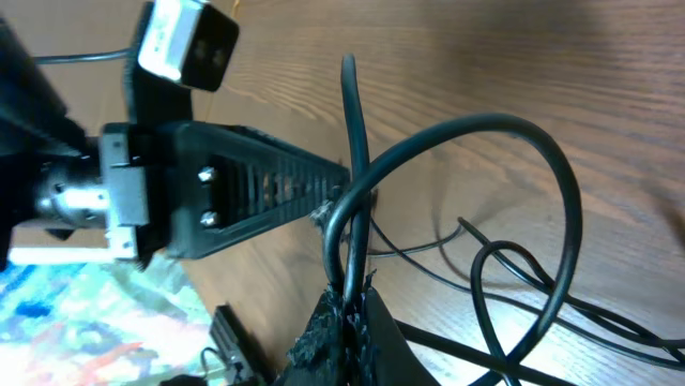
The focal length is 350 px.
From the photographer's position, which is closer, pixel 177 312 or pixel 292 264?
pixel 292 264

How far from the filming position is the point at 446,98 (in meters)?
0.364

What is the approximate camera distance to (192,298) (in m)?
1.028

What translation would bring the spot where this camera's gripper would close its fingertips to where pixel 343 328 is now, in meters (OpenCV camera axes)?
(0.001, -0.005, -0.020)

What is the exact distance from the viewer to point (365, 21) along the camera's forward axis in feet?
1.551

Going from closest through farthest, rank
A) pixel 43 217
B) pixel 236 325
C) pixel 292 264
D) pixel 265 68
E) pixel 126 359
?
pixel 43 217 → pixel 292 264 → pixel 236 325 → pixel 265 68 → pixel 126 359

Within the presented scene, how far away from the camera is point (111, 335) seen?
0.920 meters

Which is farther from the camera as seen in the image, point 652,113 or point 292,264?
point 292,264

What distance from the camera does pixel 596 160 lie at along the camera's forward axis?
26.0 cm

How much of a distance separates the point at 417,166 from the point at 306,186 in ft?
0.768

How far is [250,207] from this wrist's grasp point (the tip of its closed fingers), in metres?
0.091

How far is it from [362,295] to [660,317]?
252mm

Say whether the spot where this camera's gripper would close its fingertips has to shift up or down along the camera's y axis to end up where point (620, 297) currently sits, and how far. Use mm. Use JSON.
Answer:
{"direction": "down", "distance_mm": 39}

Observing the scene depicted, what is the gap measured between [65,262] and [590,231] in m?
0.983

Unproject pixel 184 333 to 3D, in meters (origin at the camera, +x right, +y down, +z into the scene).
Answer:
(-0.471, 0.435, 1.053)

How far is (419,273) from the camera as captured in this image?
36.1 cm

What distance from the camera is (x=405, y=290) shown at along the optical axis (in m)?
0.371

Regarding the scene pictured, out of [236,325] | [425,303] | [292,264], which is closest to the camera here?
[425,303]

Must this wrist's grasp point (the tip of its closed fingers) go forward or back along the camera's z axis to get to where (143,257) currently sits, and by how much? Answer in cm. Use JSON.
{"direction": "forward", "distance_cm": 6.3}

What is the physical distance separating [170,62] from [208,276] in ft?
2.169

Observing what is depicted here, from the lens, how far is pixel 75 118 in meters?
0.710

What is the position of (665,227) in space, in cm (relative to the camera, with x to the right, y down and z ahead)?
(21.6, 2.4, 22.8)

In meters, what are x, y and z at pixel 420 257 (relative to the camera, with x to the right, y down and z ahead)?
(0.085, 0.069, 0.363)

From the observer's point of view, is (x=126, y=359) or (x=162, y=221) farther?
(x=126, y=359)

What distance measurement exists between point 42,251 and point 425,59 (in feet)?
2.874

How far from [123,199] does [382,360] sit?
13.9cm

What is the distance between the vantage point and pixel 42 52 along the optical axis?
25.45 inches
